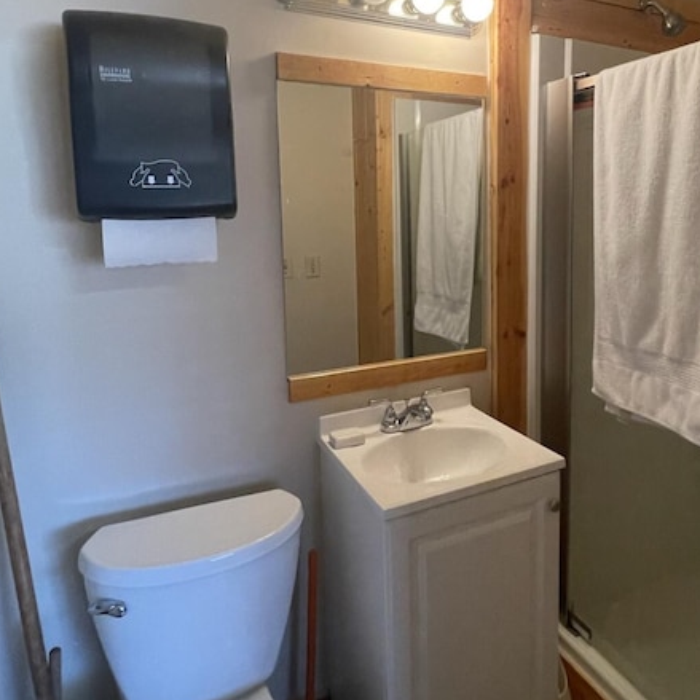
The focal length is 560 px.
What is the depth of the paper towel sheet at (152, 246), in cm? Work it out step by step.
Edges: (101, 244), (218, 242)
Physical size ≈ 26.3 cm
Apparent size = √((218 - 101)² + (244 - 242)²) = 117 px
Depth = focal length · physical size / apparent size = 560 · 26.3 / 117 = 125.9 cm
